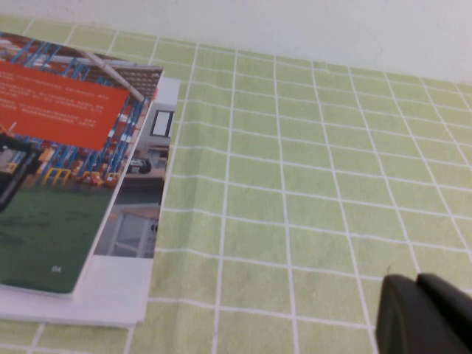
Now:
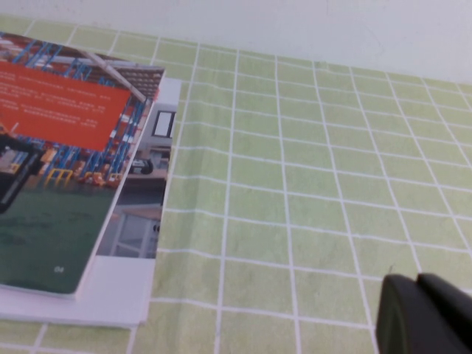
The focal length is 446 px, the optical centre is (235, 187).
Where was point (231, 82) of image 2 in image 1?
[229, 81]
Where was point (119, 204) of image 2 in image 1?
[117, 203]
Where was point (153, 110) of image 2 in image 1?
[152, 110]
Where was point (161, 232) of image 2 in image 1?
[159, 232]
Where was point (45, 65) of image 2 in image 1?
[43, 64]
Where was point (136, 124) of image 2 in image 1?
[134, 123]
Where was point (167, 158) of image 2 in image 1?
[165, 158]
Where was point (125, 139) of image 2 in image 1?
[123, 139]
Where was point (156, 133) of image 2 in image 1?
[154, 132]
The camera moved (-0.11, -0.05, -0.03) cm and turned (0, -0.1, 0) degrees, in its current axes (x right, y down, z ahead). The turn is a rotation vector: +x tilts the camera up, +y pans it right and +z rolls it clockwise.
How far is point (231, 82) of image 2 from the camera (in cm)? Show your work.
Same point in image 1: (229, 81)
Lens distortion: small
With the camera's turn undone = (229, 81) rotated by (0, 0.1, 0) degrees = (230, 81)
Shift in x = 230 − 231 = -1 px, too small to triangulate
Estimated depth ≈ 54.0 cm
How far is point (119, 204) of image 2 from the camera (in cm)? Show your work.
Same point in image 1: (117, 203)
Lens distortion: small
With the camera's turn undone = (117, 203) rotated by (0, 0.1, 0) degrees = (118, 203)
Shift in x = 118 − 119 = -1 px, too small to triangulate
Estimated depth ≈ 32.2 cm
